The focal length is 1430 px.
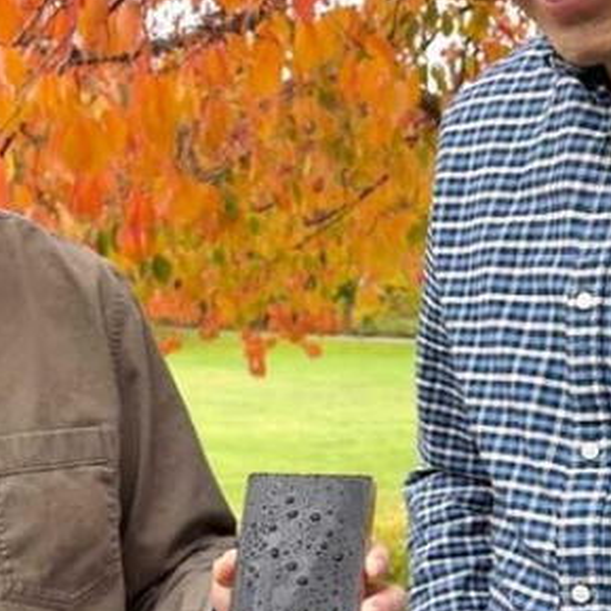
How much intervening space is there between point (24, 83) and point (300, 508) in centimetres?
166

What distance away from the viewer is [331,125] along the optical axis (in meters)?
5.42

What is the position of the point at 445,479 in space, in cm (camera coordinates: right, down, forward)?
(21, 26, 215)

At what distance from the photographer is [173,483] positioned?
1923 mm

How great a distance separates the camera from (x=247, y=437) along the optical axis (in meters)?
14.7

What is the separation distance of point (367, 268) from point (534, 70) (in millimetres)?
4341

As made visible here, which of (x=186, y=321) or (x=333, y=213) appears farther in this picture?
(x=186, y=321)

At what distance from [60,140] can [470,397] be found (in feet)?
5.36

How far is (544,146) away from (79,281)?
0.64m

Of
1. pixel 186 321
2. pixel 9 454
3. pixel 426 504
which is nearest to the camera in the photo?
pixel 9 454

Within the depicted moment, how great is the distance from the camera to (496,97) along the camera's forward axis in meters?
2.04

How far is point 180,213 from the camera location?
14.2 feet

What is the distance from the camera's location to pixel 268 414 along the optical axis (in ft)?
51.5

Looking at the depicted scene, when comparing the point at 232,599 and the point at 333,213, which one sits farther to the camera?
the point at 333,213

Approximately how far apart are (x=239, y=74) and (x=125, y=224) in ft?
2.47

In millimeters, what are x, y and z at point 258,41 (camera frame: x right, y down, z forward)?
(-128, -708, 3856)

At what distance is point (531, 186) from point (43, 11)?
192 cm

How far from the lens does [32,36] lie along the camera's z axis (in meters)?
3.41

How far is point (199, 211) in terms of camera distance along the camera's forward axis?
4.41m

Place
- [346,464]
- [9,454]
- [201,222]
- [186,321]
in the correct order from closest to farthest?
[9,454], [201,222], [186,321], [346,464]

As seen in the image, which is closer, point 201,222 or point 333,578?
point 333,578

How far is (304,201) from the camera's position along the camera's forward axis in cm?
600

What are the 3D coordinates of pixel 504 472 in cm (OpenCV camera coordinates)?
(26, 22, 185)
